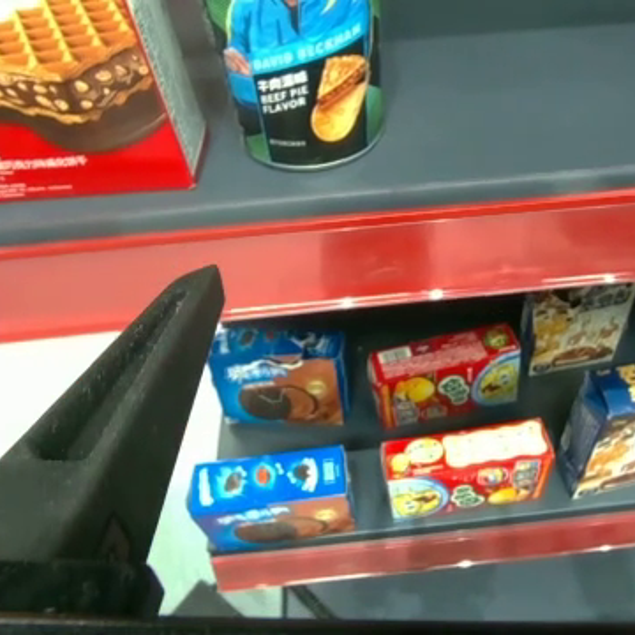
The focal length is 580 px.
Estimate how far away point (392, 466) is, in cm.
51.0
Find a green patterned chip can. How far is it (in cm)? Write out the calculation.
Position in the image: (298, 80)
Endpoints: (232, 87), (377, 81)
Size in the image = √((377 - 232)² + (87 - 81)²) = 145 px
True size ≈ 5.9 cm
Depth = focal length × true size / size in the image = 580 × 5.9 / 145 = 23.6 cm
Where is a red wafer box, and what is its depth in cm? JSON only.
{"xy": [48, 89], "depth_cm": 21.0}
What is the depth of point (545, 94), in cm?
28.5
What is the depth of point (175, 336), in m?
0.102
